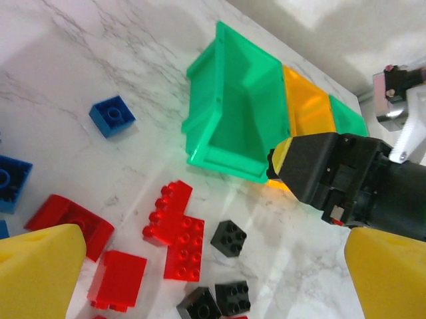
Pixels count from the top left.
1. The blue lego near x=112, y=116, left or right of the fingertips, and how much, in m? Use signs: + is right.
-0.108
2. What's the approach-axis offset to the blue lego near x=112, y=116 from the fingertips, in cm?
18.5
